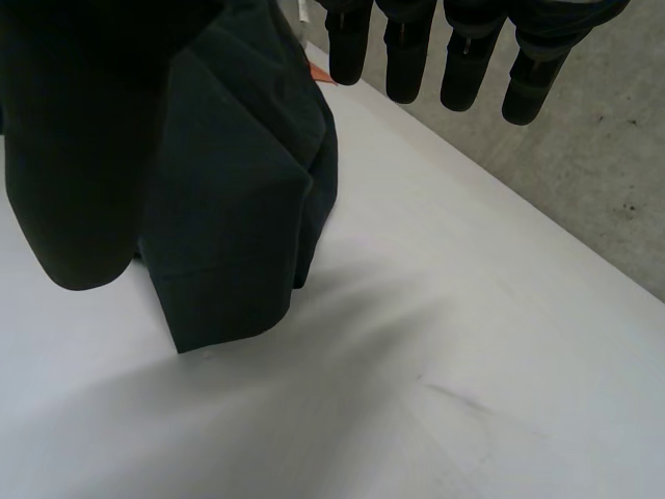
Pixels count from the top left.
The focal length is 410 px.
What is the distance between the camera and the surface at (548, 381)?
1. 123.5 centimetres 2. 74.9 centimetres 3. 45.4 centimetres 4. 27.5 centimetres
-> 4. 27.5 centimetres
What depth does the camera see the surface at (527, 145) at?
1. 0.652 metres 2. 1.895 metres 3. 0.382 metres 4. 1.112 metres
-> 1. 0.652 metres
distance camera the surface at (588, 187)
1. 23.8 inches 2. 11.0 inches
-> 1. 23.8 inches
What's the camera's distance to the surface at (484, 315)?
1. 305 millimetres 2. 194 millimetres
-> 1. 305 millimetres
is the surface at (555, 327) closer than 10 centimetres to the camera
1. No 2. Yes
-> 1. No
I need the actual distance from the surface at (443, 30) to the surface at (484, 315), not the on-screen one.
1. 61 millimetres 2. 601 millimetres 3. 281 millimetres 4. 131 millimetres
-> 2. 601 millimetres
